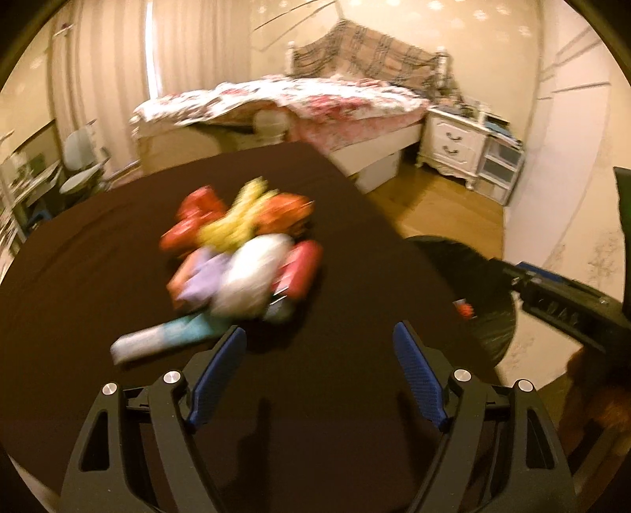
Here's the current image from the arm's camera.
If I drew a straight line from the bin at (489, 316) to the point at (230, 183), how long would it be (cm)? 49.5 centimeters.
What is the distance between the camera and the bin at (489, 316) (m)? 0.363 meters.
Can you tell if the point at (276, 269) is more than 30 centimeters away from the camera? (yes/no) No.
